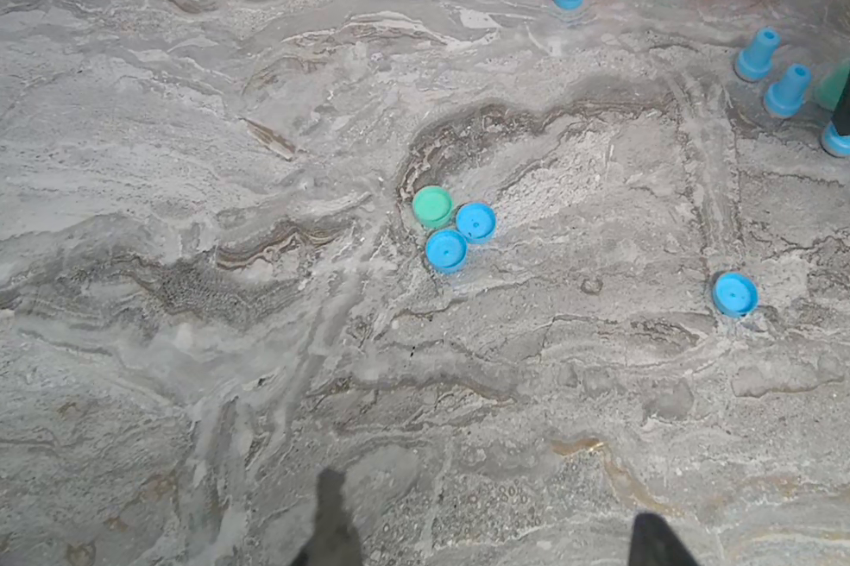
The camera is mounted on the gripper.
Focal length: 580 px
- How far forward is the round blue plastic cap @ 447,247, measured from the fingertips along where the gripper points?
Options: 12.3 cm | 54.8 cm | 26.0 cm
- 26.0 cm
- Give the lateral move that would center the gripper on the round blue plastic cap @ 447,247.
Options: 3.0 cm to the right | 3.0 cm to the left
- 3.0 cm to the left
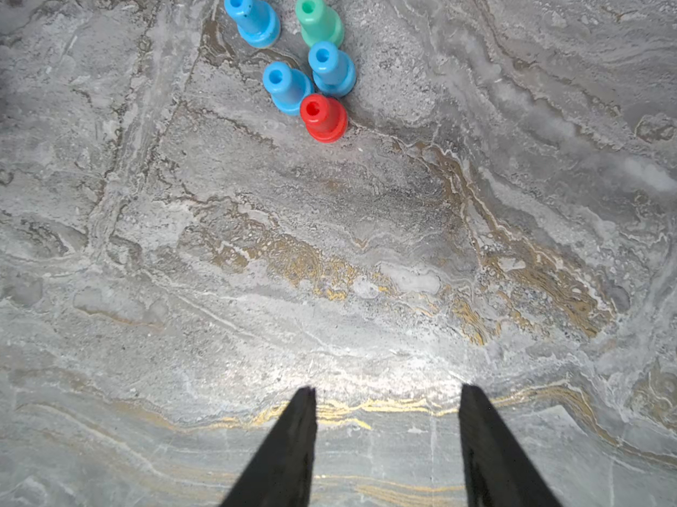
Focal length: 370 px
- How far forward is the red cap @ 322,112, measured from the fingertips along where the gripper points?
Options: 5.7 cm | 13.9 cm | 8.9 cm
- 13.9 cm
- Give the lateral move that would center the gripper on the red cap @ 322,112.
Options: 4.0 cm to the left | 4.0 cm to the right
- 4.0 cm to the left
